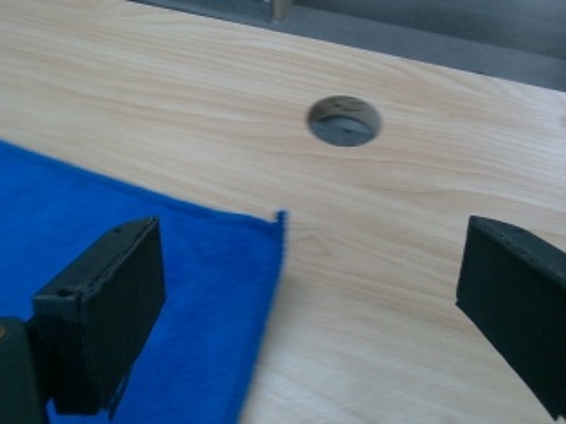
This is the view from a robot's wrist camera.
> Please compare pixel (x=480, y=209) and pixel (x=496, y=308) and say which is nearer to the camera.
Pixel (x=496, y=308) is closest.
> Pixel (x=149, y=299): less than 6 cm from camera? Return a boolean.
false
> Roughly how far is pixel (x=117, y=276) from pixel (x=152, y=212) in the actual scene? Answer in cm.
It's about 14.5 cm.
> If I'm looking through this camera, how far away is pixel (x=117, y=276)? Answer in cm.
The camera is 7.3 cm from pixel (x=117, y=276).
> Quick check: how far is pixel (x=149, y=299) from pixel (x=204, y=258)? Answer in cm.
Approximately 10.7 cm.
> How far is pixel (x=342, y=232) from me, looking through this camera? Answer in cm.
Close to 20.5 cm.
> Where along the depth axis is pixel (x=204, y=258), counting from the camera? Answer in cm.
Depth: 19.5 cm.
